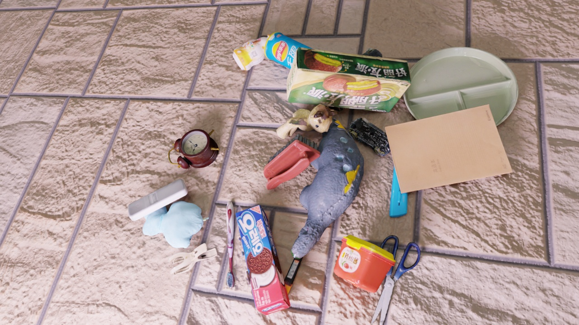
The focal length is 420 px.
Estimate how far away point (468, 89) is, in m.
0.886
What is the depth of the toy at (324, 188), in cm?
84.6
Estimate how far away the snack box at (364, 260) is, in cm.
75.5
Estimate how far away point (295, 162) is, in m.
0.836
